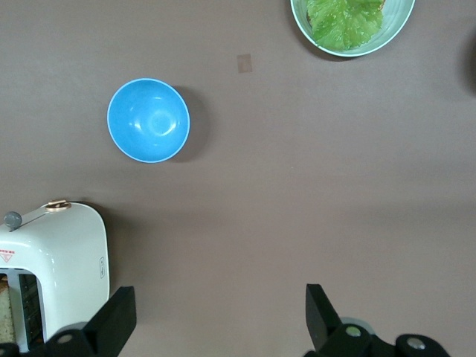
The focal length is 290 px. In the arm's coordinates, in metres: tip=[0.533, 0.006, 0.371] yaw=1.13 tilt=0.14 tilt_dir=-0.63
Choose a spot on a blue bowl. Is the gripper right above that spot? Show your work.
Blue bowl: pixel (147, 113)
Where the gripper would land: (240, 168)
Gap right in the image ≈ -0.163 m
Gap up in the image ≈ 0.103 m
Image right, in the arm's axes = (cos(yaw), sin(yaw)) = (cos(1.13), sin(1.13)) = (0.427, 0.904)
Image up, in the arm's axes = (-sin(yaw), cos(yaw)) = (-0.904, 0.427)
Move = gap right × image right + gap up × image up = -0.163 × (0.427, 0.904) + 0.103 × (-0.904, 0.427) = (-0.163, -0.103) m
Goal = tip + move = (0.533, 0.006) + (-0.163, -0.103) = (0.370, -0.097) m
Distance to move = √((-0.163)² + (-0.103)²) = 0.193 m
Lined up (within 0.02 m)? 0.193 ≥ 0.02, so no
